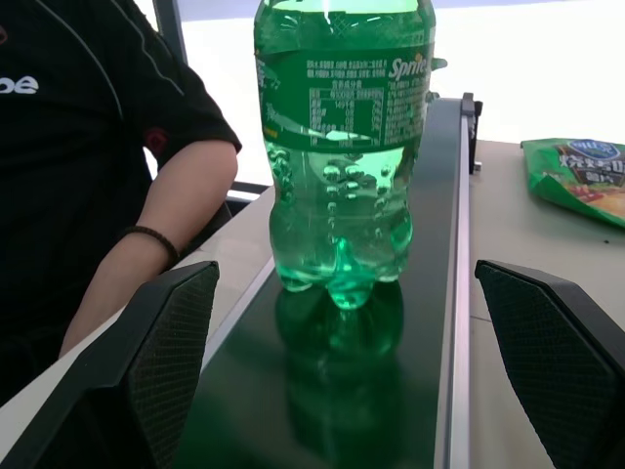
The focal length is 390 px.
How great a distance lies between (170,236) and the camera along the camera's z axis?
0.432 m

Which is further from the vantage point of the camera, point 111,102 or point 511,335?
point 111,102

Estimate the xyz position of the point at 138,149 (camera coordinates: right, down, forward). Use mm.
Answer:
(-242, -121, 533)

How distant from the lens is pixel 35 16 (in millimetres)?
417

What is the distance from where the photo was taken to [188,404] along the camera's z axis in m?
0.078

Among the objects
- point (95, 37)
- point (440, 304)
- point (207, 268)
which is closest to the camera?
point (207, 268)

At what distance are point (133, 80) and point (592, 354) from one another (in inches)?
21.57

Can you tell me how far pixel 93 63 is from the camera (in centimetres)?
46.1

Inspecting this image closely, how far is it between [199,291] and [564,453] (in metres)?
0.079

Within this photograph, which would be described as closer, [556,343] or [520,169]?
[556,343]

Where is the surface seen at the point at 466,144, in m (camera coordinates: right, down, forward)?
(0.137, -0.083, 0.346)

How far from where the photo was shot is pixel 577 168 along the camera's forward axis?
1.293ft

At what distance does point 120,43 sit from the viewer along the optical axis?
0.473m

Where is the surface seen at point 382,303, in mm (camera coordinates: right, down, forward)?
(29, 28, 163)

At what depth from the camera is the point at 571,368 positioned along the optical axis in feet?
0.215

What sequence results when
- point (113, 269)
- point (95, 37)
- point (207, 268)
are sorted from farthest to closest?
point (95, 37) > point (113, 269) > point (207, 268)

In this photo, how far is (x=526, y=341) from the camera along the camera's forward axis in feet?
0.263

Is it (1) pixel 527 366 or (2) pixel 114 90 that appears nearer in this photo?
(1) pixel 527 366

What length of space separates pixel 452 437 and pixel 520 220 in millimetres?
288

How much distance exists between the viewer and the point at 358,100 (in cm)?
11.5

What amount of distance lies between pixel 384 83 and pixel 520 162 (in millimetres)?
415

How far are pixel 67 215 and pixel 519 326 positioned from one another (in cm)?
48.4

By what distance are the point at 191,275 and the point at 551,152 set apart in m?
0.447
